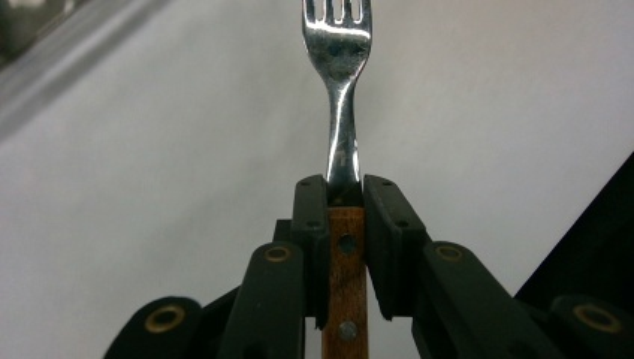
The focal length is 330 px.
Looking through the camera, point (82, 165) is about 14.2 cm away.
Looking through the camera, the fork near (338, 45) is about 9.2 cm away.
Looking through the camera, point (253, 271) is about 6.3 cm away.
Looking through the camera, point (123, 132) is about 14.6 cm away.
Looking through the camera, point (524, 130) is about 15.9 cm away.
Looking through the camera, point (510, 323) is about 4.9 cm away.
